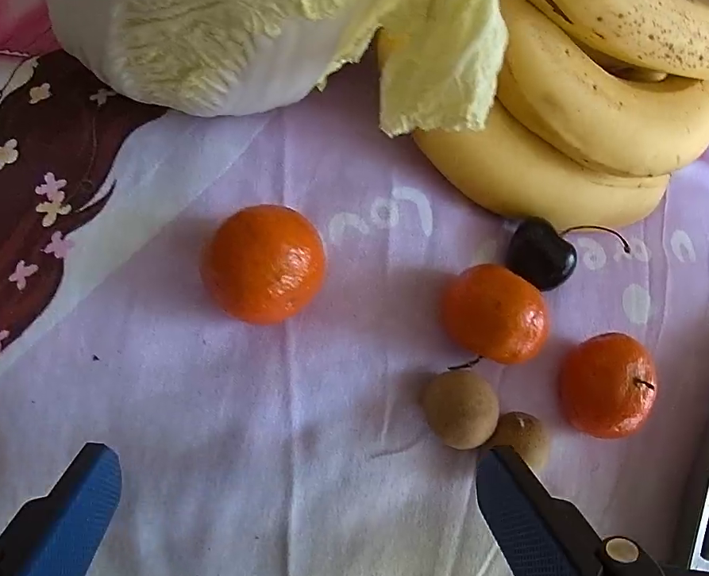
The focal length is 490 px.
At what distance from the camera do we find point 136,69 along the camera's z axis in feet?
0.445

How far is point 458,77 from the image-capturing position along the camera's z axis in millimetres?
111

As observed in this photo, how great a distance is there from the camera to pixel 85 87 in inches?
6.94

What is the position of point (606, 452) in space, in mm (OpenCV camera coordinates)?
(120, 74, 197)

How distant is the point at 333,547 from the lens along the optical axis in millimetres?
160

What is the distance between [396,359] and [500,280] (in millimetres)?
49

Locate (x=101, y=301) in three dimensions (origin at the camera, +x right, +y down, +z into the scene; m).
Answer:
(-0.091, 0.004, 0.159)

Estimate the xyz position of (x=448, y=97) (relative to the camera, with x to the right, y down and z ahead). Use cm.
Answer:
(2.5, -4.9, 11.8)

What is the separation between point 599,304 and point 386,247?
0.111m

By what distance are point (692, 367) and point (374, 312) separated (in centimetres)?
18.7

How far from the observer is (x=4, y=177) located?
15.8 centimetres

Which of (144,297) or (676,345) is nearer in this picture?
(144,297)

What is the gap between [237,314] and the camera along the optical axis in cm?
15.3

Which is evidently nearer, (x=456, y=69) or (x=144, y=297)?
(x=456, y=69)

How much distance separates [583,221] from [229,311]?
16.5cm

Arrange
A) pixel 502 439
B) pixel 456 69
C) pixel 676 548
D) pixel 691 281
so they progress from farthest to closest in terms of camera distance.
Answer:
1. pixel 691 281
2. pixel 676 548
3. pixel 502 439
4. pixel 456 69

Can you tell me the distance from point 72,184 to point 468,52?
0.152 m

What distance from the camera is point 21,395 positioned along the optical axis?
14.3cm

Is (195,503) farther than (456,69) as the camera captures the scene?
Yes

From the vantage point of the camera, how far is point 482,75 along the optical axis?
0.111 m

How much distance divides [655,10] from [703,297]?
0.570 ft

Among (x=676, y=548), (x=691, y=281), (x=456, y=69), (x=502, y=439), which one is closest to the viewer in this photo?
(x=456, y=69)

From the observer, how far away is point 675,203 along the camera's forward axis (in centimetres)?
25.0
